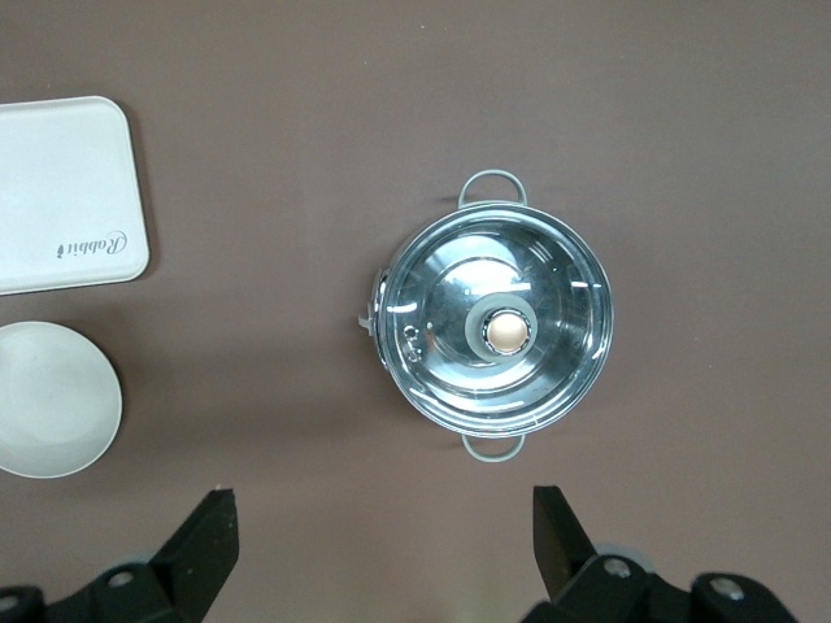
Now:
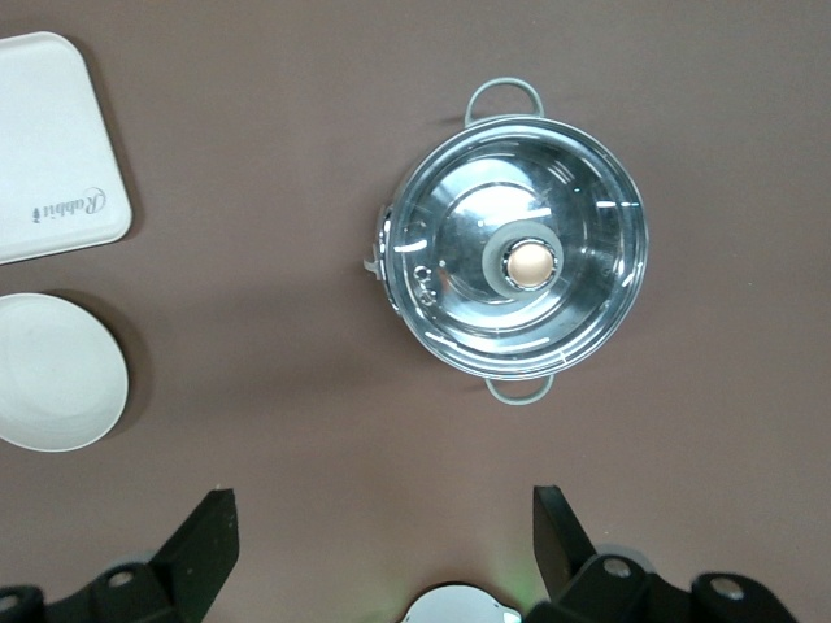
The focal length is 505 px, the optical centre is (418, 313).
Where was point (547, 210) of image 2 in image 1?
[527, 285]
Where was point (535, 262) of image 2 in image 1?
[511, 330]
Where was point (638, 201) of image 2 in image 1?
[605, 284]
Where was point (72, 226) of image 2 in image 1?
[91, 263]
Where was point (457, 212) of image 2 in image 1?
[447, 280]
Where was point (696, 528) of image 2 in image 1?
hidden
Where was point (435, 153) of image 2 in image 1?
[431, 227]
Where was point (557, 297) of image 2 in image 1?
[532, 365]
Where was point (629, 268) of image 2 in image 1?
[596, 342]
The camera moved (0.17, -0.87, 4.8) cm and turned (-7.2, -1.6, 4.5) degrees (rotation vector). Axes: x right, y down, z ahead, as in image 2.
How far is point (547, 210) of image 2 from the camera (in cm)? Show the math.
Same point in image 1: (527, 285)
Lens distortion: small
Corrected for the turn = (527, 285) rotated by (7.2, 1.6, -4.5) degrees = (539, 211)
Disparity in x = 539 - 547 = -8 px, too small to triangulate
Estimated depth ≈ 54.6 cm
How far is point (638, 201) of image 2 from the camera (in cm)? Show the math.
Same point in image 1: (605, 284)
Lens distortion: small
Corrected for the turn = (605, 284) rotated by (7.2, 1.6, -4.5) degrees = (619, 203)
Disparity in x = 619 - 638 = -19 px
Pixels from centre = 619 - 418 = 201 px
Depth = (focal length · move right - pixels from centre · move ahead) / disparity = (505 · 0.17 - 201 · 4.8) / (-19) = (85.85 - 964.8) / (-19) = -878.95 / (-19) = 46.3 cm
